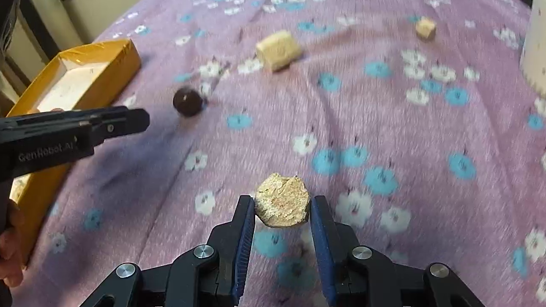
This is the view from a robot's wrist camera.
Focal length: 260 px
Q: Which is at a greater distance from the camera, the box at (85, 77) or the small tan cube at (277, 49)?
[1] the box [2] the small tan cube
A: [1] the box
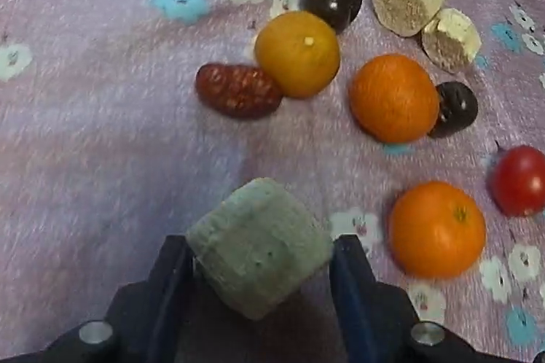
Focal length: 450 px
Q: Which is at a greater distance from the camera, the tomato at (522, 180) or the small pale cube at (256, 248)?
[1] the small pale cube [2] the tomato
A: [2] the tomato
